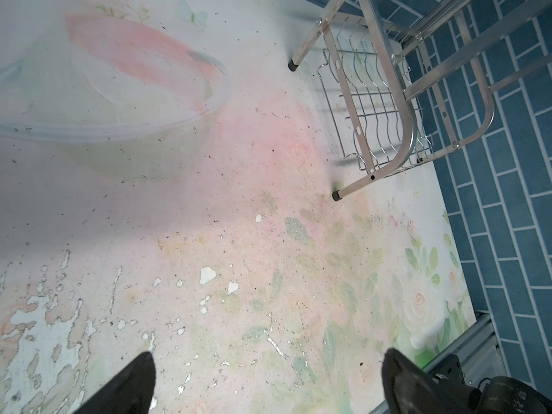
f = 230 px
In terms of depth, which comes first from the camera: the surface at (494, 58) or the surface at (1, 247)? Tell me briefly.
the surface at (1, 247)
Depth estimate for the surface at (104, 167), please. In centimeters, please. Answer in a sentence.
The depth is 23.9 cm.
What distance is the surface at (118, 23) from the camera at, in centimeters? Tell me briefly.
Around 28.3 cm.
How much more distant than the surface at (56, 28) is the surface at (392, 228), in centimeters? Tell me briefly.
By about 21.7 cm.
How far away does the surface at (77, 247) sit from the point where this was shot, in centimeters? Tell me briefly.
Roughly 21.2 cm from the viewpoint.
